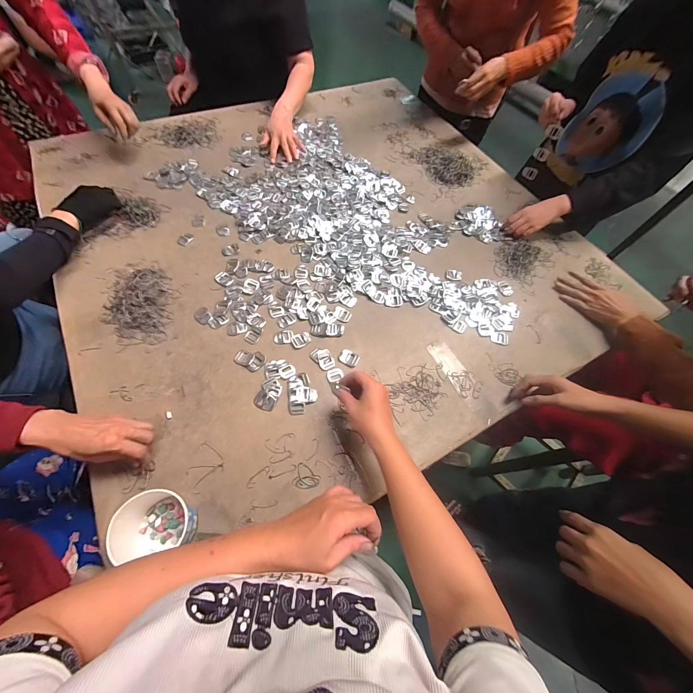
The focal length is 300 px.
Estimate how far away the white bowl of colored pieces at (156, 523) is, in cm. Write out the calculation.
Edges: (105, 541), (196, 512)
Real size ≈ 13.5 cm
Size in pixels = √((196 − 105)² + (541 − 512)²) = 96 px
Depth = focal length × real size ÷ size in pixels = 300 × 13.5 ÷ 96 = 42.2 cm
